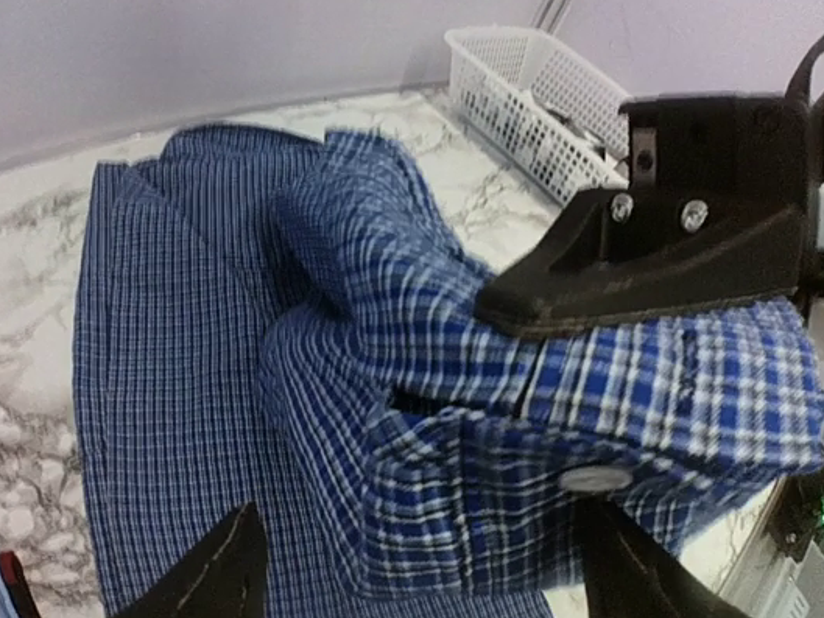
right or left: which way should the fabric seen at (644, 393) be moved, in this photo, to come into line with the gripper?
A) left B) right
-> A
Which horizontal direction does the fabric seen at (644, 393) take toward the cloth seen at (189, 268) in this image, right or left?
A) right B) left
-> B
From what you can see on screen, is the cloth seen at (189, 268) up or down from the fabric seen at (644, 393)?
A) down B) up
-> B
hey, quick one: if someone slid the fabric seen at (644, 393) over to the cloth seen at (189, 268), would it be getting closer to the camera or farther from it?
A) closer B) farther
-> B
